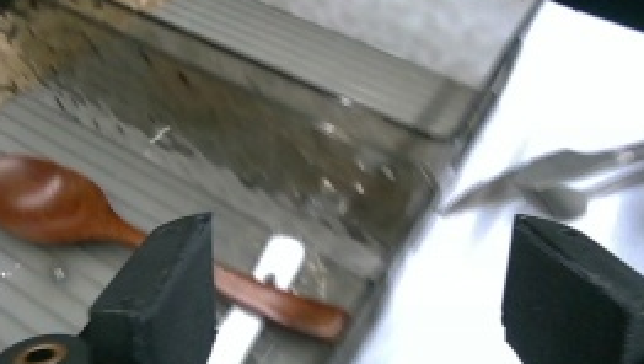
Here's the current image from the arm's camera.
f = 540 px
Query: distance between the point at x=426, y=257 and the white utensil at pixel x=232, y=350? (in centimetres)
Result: Roughly 10.2 centimetres.
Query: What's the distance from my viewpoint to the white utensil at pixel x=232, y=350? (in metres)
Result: 0.208 metres from the camera.
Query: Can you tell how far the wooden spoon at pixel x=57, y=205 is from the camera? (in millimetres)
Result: Its depth is about 236 millimetres.
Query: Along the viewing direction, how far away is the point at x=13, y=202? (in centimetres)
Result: Estimated at 23.2 centimetres.
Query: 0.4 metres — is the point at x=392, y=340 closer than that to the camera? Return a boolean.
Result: True
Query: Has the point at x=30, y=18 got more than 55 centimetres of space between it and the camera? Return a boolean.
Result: False
